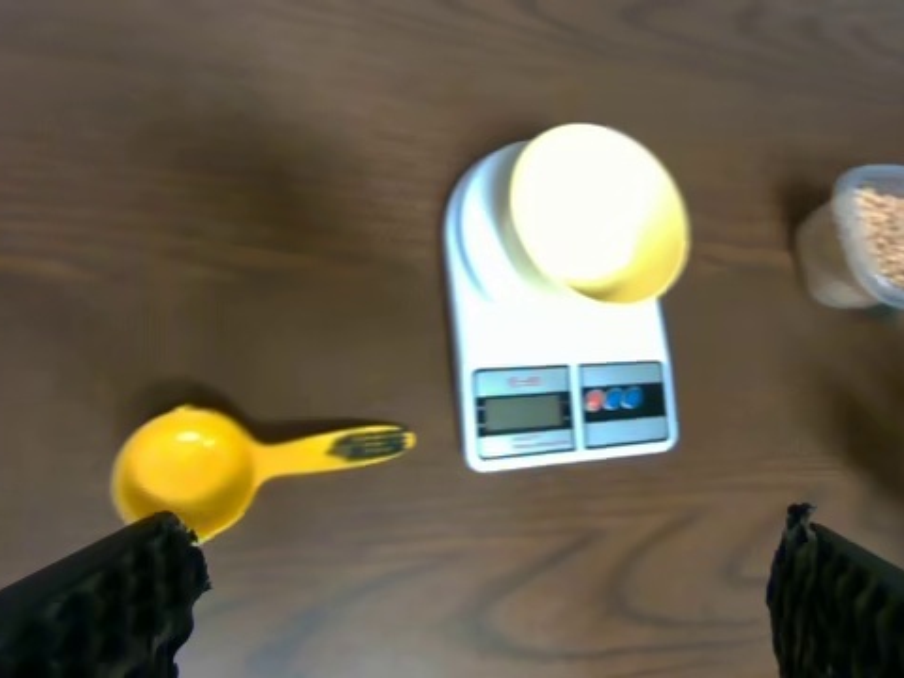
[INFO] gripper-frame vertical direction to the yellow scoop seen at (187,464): down
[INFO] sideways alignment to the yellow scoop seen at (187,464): left 16 cm
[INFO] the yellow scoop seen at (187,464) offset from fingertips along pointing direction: 18 cm
